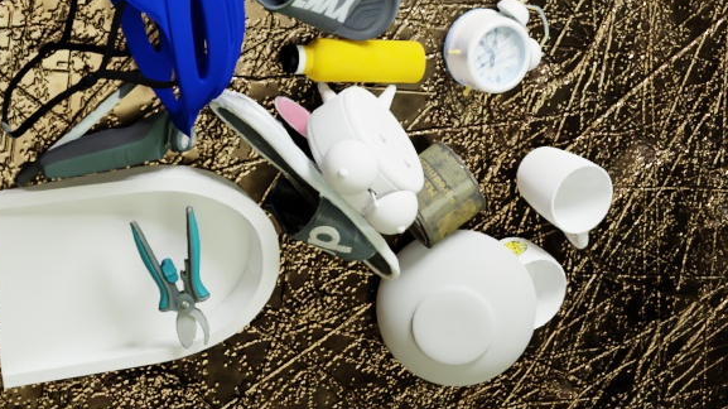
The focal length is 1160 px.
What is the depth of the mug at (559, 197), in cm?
132.3
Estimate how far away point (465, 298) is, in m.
1.215
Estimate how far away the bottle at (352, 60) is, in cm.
117.4
